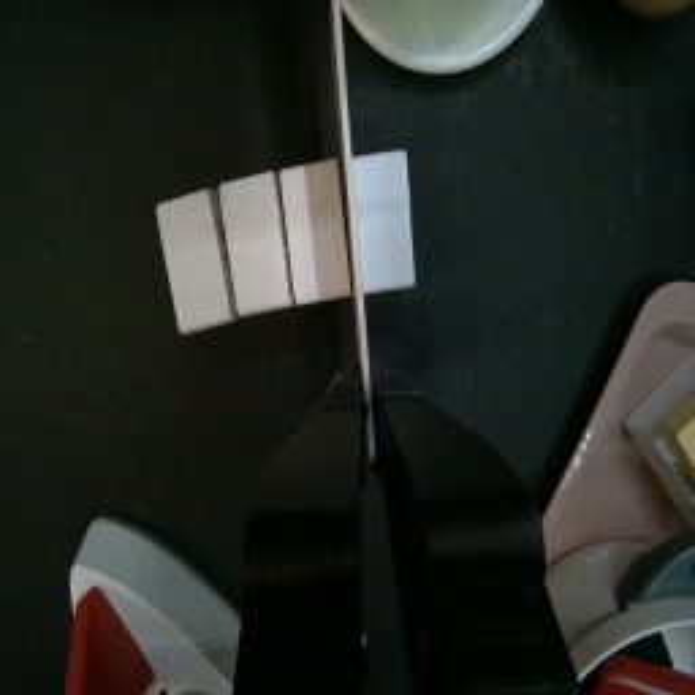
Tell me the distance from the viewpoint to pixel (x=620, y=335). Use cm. 18.9 centimetres
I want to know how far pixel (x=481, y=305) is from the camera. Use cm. 19.0 centimetres
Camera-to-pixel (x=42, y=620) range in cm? 21.4 centimetres
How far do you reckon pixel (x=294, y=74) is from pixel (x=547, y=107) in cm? 10.8 centimetres
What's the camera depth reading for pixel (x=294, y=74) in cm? 18.3 centimetres
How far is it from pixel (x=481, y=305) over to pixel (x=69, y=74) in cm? 19.7 centimetres
